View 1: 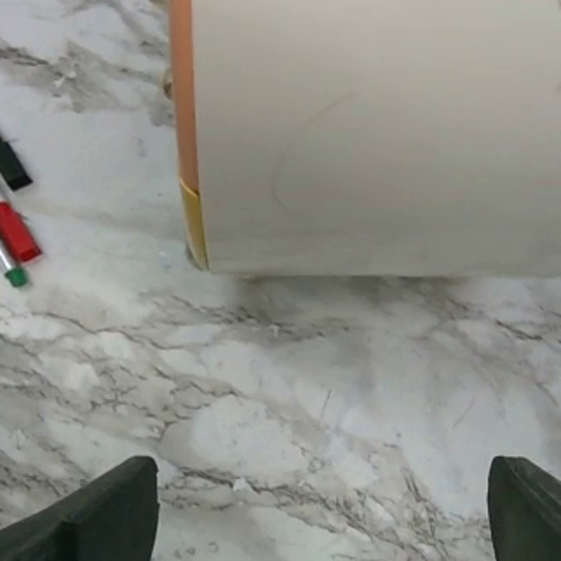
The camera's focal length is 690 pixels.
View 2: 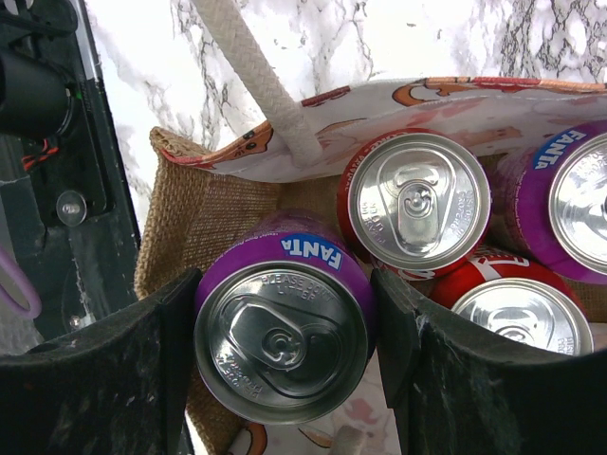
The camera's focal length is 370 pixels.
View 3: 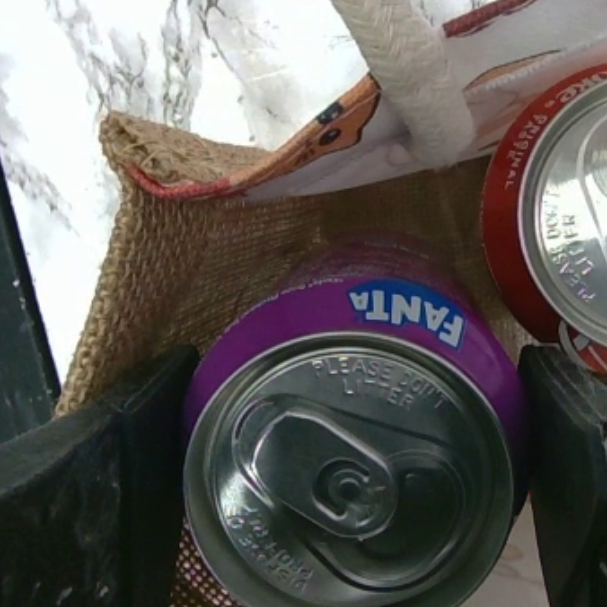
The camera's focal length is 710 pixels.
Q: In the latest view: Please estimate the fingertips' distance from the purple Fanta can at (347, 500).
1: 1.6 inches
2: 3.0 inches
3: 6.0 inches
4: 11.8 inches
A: 1
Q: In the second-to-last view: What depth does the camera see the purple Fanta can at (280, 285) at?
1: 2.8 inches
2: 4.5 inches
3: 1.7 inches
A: 2
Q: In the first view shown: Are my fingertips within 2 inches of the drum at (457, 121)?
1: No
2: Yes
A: 1
